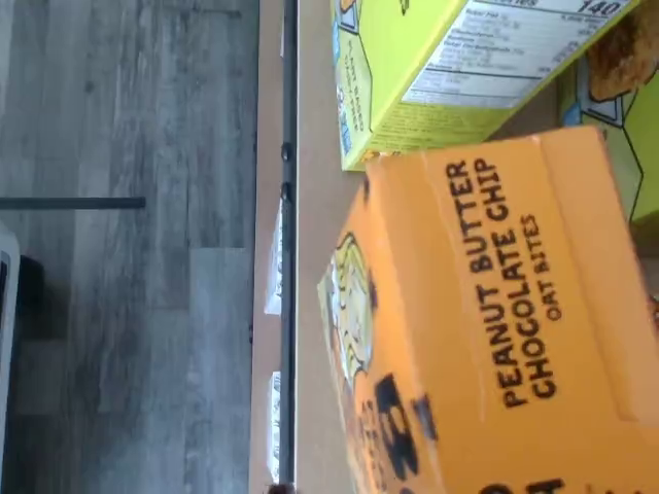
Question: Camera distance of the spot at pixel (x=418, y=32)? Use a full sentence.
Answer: Measured from the camera, the spot at pixel (x=418, y=32) is 7.1 inches away.

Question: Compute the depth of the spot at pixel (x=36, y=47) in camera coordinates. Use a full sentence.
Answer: The spot at pixel (x=36, y=47) has a depth from the camera of 40.1 inches.

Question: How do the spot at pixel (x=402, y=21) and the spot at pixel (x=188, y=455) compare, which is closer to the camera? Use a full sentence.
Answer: Of the spot at pixel (x=402, y=21) and the spot at pixel (x=188, y=455), the lower depth value goes to the spot at pixel (x=402, y=21).

